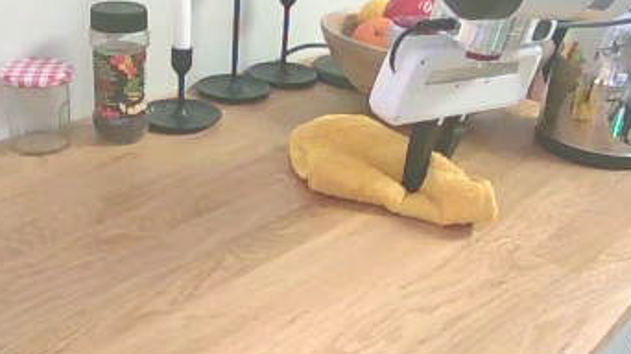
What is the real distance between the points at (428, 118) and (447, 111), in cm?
1.9
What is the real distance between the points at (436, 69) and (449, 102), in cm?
4.8
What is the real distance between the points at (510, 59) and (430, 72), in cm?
11.5
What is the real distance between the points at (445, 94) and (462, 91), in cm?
2.3
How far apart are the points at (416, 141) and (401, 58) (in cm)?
12.5
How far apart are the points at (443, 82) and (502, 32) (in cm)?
6.6
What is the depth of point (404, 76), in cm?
63.3
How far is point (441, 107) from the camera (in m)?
0.68
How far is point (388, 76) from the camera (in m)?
0.65
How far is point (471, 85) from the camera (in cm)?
69.3
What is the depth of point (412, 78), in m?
0.64
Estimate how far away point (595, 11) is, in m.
0.55
